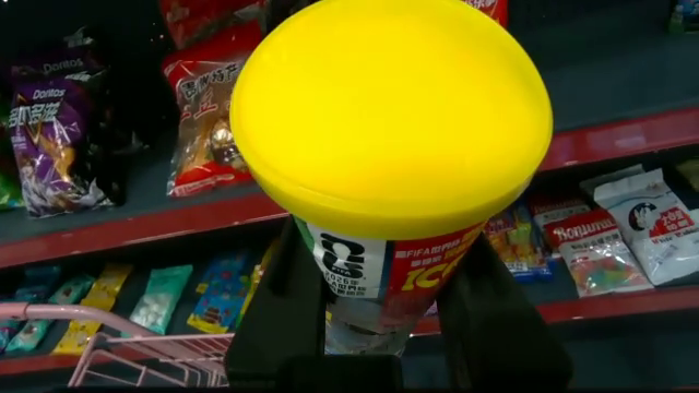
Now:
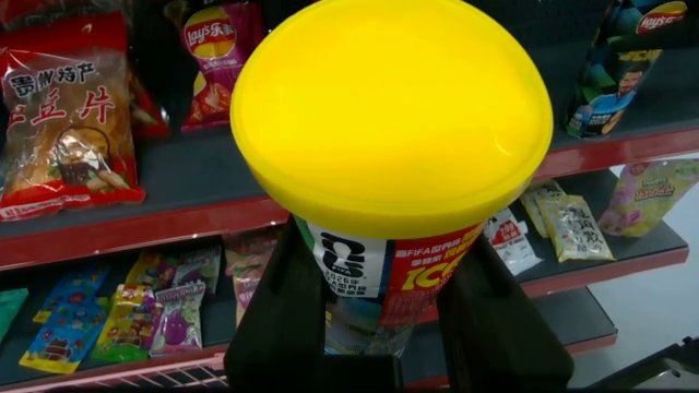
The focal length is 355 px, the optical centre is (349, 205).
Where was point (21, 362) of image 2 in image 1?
[188, 322]
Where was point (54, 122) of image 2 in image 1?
[209, 115]
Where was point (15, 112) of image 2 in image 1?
[184, 111]
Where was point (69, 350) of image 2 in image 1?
[220, 317]
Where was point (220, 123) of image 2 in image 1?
hidden
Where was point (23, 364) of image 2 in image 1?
[189, 323]
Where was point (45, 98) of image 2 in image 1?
[203, 97]
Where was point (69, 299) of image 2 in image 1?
[220, 275]
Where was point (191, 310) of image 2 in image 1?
hidden
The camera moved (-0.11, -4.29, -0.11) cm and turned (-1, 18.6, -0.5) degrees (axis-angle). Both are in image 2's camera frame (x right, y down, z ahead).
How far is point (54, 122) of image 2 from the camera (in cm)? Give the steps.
Same point in image 1: (209, 115)
Lens distortion: small
With the camera's turn undone = (209, 115) rotated by (1, -18.6, 0.5) degrees = (50, 86)
Disparity in y = 86 − 122 = -36 px
Pixels from centre = 86 − 205 = -119 px
Depth = (focal length × move down − pixels from centre × move ahead) ÷ disparity = (355 × (-4.29) − (-119) × (-0.11)) ÷ (-36) = (-1522.95 − 13.09) ÷ (-36) = -1536.04 ÷ (-36) = 42.7 cm
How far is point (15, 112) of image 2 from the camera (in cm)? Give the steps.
Same point in image 1: (184, 111)
Lens distortion: small
With the camera's turn undone = (184, 111) rotated by (1, -18.6, 0.5) degrees = (11, 77)
Disparity in y = 77 − 112 = -35 px
Pixels from centre = 77 − 205 = -128 px
Depth = (focal length × move down − pixels from centre × move ahead) ÷ disparity = (355 × (-4.29) − (-128) × (-0.11)) ÷ (-35) = (-1522.95 − 14.08) ÷ (-35) = -1537.03 ÷ (-35) = 43.9 cm
